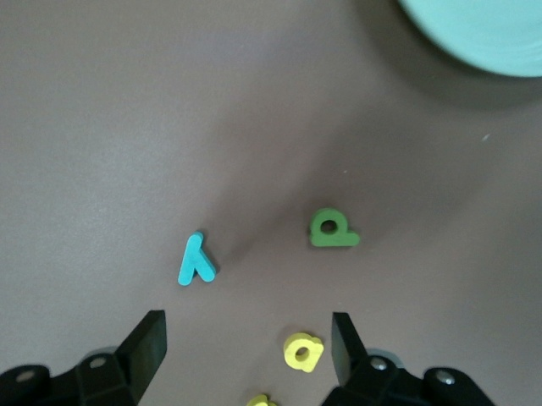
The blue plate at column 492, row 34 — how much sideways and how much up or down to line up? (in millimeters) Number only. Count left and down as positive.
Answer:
[-146, -159]
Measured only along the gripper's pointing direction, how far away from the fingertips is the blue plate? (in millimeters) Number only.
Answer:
53
